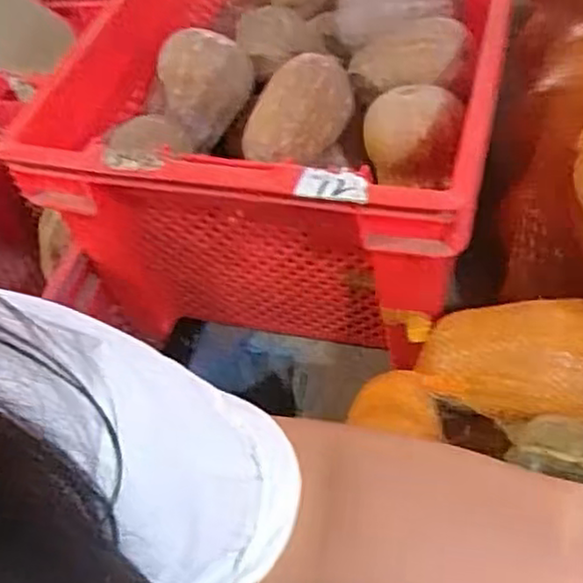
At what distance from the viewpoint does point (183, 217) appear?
0.72m

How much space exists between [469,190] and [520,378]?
17.3 cm

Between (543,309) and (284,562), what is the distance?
375mm

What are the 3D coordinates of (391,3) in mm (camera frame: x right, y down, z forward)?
(118, -339, 819)

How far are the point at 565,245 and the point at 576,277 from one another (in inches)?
1.49

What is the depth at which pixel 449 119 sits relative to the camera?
650mm

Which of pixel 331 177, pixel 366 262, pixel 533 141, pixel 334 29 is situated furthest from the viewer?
pixel 334 29

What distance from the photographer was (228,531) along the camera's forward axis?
297mm

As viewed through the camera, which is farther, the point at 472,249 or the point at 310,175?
the point at 472,249

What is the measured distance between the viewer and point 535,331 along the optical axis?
59.4cm

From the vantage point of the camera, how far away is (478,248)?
0.83 metres

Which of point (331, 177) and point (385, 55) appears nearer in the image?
point (331, 177)

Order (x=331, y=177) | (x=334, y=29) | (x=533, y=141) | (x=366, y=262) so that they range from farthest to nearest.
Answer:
(x=334, y=29) → (x=533, y=141) → (x=366, y=262) → (x=331, y=177)

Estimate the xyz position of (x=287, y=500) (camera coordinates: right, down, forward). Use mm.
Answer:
(-1, 93, 318)

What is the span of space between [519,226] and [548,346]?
0.23 metres

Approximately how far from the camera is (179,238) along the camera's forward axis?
75.8cm

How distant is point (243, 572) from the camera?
12.21 inches

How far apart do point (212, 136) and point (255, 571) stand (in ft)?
1.84

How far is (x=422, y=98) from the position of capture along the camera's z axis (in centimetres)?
67.8

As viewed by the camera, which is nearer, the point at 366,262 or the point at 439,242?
the point at 439,242

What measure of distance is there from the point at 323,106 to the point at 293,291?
20.2 cm

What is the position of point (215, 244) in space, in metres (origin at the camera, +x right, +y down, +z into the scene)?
(-0.078, -0.050, 0.749)

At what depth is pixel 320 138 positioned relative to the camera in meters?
0.74
